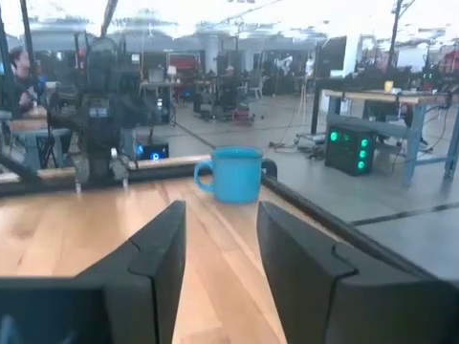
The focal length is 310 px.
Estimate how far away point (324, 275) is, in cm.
6.4
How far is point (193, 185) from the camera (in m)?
0.73
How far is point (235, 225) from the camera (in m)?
0.54
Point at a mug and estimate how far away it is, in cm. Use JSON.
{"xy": [234, 165], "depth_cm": 60.6}
